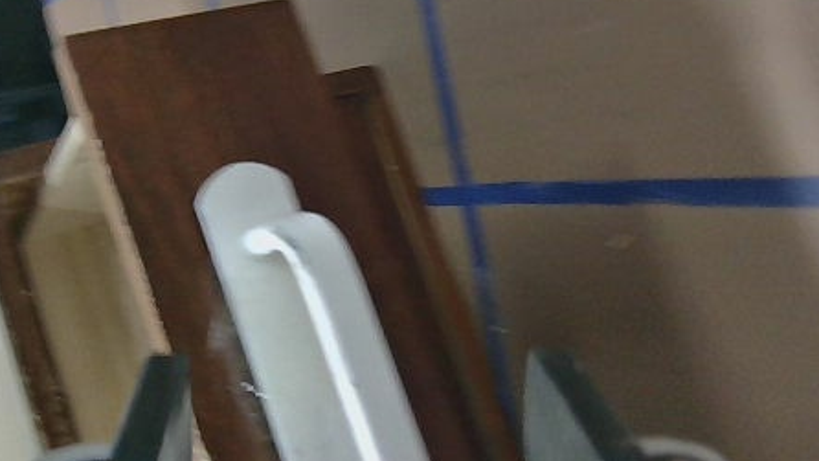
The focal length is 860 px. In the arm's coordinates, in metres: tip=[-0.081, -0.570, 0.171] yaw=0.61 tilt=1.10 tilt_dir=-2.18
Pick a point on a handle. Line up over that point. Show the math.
Handle: at (327, 381)
Where the gripper would land: right of the picture
Error right in the picture ~ -0.040 m
Error up in the picture ~ -0.040 m
Picture right, in the arm's axes = (cos(yaw), sin(yaw)) = (cos(0.61), sin(0.61)) = (0.820, 0.573)
Picture up, in the arm's axes = (-sin(yaw), cos(yaw)) = (-0.573, 0.820)
Move = error right * picture right + error up * picture up = -0.040 * (0.820, 0.573) + (-0.040) * (-0.573, 0.820) = (-0.010, -0.056) m
Target = tip + move = (-0.081, -0.570) + (-0.010, -0.056) = (-0.091, -0.626) m
Distance to move = sqrt((-0.010)**2 + (-0.056)**2) = 0.057 m
Lined up before moving (within 0.02 m)? 0.057 >= 0.02, so no
